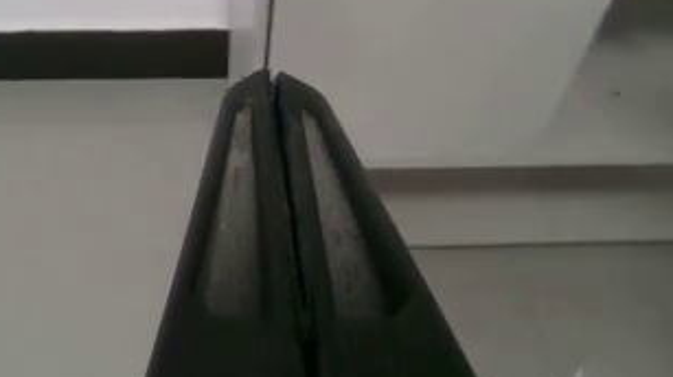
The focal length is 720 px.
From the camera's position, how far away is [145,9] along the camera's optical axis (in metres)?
0.707

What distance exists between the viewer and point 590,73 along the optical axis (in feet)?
2.218

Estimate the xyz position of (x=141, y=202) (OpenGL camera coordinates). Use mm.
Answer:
(-189, -14, -669)

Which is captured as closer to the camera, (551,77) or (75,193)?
(551,77)

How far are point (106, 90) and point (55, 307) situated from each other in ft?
0.835

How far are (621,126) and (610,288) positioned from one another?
0.511 feet

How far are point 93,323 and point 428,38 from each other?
360 mm

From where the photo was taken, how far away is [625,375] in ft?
2.161

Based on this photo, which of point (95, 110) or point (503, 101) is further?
point (95, 110)

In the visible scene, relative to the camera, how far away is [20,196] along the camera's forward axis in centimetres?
64.9

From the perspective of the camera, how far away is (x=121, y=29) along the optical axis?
713 mm

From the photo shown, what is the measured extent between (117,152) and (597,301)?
0.471m

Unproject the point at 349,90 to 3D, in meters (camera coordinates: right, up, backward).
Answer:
(0.007, 0.069, -0.507)

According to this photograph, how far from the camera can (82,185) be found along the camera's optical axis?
0.669 meters

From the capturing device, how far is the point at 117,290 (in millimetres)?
613

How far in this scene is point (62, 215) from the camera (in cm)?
64.5

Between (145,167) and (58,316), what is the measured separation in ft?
0.572

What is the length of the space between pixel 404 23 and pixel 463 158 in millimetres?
156

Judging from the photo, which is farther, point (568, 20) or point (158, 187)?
point (158, 187)

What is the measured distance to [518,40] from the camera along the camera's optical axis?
50.1cm

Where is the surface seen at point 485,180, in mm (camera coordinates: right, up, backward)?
(137, 9, -720)
